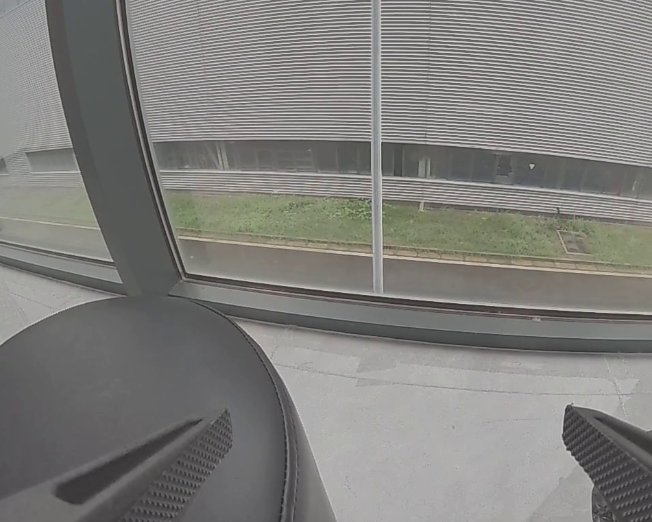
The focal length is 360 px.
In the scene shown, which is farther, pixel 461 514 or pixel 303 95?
pixel 303 95

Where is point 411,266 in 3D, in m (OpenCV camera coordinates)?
(0.194, 0.014, 0.801)

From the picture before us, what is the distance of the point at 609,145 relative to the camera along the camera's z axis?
1.698 ft

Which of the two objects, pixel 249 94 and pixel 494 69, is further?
pixel 249 94

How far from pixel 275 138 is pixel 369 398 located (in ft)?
1.847

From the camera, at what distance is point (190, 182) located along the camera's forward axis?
84.7 cm

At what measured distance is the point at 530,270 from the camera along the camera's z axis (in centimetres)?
71.4

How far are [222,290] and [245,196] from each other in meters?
0.283

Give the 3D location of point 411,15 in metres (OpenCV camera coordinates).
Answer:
(0.132, -0.423, 0.517)

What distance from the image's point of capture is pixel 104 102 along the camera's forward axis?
669 millimetres

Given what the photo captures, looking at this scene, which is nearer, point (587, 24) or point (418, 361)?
point (587, 24)

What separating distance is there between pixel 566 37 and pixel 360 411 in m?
0.793

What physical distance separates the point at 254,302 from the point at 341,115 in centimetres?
50.8

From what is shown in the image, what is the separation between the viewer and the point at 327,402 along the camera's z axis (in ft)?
2.285

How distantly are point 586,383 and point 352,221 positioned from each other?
633 mm

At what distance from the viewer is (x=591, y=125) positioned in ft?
1.684

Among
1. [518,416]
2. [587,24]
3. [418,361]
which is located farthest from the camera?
[418,361]

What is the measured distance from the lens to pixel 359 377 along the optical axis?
73.9 centimetres

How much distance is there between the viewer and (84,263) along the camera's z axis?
3.742 feet

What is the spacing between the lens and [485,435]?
0.583m

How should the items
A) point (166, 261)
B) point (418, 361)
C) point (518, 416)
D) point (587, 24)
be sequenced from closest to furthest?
1. point (587, 24)
2. point (518, 416)
3. point (418, 361)
4. point (166, 261)

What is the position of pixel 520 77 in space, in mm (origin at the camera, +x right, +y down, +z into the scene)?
(333, -326, 514)

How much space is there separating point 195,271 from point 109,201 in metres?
0.330
